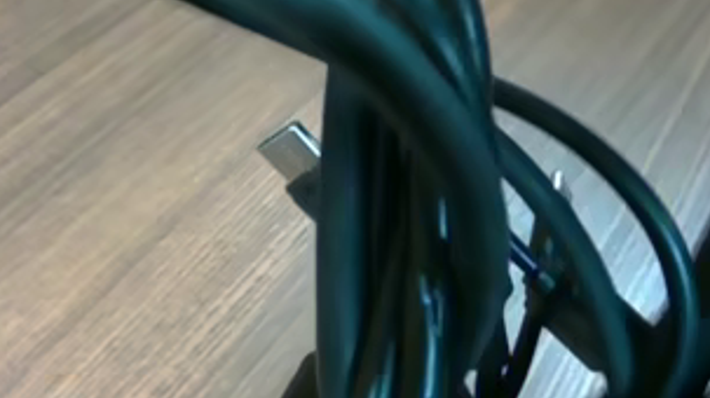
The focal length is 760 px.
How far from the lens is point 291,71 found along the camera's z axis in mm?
408

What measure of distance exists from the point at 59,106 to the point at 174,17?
80mm

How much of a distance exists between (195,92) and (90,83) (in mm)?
51

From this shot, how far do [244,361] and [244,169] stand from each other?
9.3 centimetres

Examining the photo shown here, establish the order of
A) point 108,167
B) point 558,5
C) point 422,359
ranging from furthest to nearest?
point 558,5 → point 108,167 → point 422,359

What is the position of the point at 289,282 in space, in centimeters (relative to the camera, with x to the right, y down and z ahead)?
(-3.0, 3.7, 35.4)

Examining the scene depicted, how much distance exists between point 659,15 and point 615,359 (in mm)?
464

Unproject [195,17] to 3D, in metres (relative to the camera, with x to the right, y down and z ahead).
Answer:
(-0.086, -0.099, 0.408)

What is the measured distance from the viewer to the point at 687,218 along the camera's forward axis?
429 millimetres

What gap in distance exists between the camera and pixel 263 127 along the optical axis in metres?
0.39

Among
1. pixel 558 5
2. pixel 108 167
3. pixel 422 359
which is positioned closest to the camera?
pixel 422 359

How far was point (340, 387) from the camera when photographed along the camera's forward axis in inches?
3.26

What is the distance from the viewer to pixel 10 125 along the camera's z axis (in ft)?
1.16

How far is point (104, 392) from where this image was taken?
0.32 metres

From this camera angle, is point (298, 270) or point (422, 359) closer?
point (422, 359)

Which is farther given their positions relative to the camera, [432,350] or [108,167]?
[108,167]

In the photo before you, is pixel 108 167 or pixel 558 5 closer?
pixel 108 167

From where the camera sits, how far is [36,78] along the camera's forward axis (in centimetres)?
36.8

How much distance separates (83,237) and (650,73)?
13.82 inches

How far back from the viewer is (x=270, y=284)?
0.35m

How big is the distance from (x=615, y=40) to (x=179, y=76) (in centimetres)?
27.9

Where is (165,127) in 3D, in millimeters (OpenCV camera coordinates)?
(-92, -36, 374)

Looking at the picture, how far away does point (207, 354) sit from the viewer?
13.05 inches
